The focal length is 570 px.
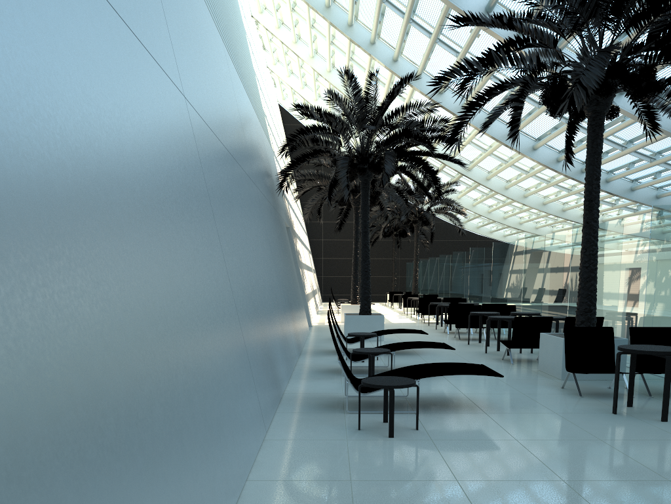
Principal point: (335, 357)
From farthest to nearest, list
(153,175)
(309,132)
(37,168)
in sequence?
1. (309,132)
2. (153,175)
3. (37,168)

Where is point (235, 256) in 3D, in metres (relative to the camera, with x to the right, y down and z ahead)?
(-1.09, -1.11, 6.23)

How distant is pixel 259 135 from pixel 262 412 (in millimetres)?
10275

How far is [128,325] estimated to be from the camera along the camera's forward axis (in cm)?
266

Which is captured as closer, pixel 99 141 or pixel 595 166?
pixel 99 141

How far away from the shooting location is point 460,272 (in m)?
22.7

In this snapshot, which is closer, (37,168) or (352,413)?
(37,168)

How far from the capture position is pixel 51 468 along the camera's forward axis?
5.79 feet

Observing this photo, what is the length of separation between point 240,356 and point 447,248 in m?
35.7

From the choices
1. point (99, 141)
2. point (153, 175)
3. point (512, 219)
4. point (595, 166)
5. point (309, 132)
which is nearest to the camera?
point (99, 141)

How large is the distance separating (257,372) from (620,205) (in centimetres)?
2170

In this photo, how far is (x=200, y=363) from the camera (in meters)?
3.78

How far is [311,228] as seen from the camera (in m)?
38.8

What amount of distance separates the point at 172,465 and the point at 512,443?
11.8ft

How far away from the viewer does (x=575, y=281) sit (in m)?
11.5

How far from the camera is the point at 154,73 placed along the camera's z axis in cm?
432

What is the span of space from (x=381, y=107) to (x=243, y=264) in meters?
8.60

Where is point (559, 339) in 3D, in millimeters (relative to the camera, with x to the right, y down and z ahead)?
(3500, -295, 8936)

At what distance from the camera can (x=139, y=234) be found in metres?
3.12

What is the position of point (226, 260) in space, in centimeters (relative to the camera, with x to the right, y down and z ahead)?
(-107, -96, 561)

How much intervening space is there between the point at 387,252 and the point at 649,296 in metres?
31.0

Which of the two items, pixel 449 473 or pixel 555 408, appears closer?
pixel 449 473

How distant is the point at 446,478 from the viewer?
447 cm
